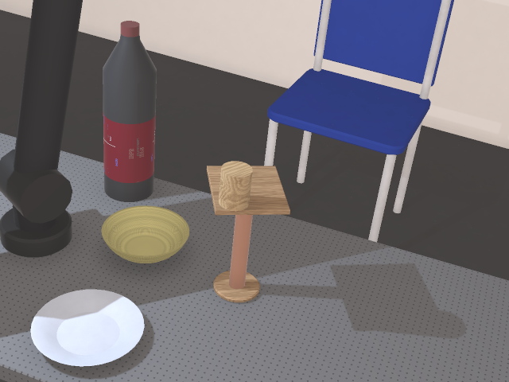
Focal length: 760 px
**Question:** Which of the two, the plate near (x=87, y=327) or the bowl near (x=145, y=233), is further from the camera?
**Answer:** bowl

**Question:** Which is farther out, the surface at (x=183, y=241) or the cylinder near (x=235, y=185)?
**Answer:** surface at (x=183, y=241)

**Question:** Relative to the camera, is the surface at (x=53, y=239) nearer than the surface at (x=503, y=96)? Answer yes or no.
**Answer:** yes

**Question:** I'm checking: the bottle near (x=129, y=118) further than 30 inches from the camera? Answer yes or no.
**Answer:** yes

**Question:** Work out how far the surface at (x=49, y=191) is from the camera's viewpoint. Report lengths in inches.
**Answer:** 45.0

